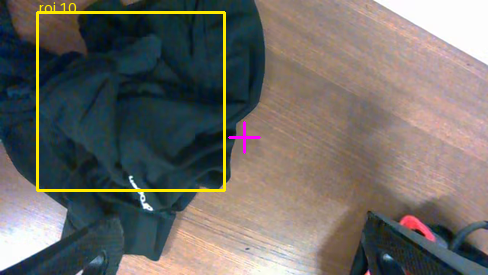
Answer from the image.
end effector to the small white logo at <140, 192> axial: 14.6 cm.
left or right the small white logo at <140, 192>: Left.
